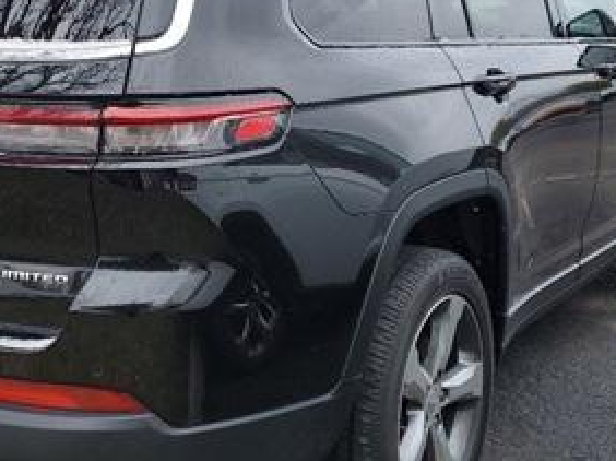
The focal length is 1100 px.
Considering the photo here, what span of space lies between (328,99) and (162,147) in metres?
0.50

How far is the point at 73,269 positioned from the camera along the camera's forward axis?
2.14 meters

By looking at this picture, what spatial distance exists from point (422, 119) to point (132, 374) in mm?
1074

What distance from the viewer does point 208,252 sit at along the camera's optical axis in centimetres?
216

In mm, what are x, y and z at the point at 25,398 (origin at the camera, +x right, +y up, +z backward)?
(-571, -341, -2192)

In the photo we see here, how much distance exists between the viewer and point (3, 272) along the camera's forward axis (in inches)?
85.7

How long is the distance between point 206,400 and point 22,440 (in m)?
0.38

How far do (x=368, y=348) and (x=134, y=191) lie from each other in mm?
796

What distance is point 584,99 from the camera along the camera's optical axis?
4.02m

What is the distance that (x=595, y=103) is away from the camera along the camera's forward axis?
4134 mm

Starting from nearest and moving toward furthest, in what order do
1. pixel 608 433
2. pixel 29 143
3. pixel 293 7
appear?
1. pixel 29 143
2. pixel 293 7
3. pixel 608 433

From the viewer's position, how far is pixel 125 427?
7.09 ft

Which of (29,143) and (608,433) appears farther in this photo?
(608,433)

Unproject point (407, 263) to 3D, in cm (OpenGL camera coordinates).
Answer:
(25, -8, -283)

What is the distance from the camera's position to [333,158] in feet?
7.97

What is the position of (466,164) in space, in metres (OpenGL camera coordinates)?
(0.42, 0.18, -2.99)

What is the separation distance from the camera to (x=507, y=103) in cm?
333

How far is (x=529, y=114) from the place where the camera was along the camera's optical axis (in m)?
3.50

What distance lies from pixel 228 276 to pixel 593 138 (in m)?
2.34

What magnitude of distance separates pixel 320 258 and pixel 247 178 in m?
0.29

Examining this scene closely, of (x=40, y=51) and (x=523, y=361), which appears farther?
(x=523, y=361)

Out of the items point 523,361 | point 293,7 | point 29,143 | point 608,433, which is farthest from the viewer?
point 523,361

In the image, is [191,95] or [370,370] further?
[370,370]
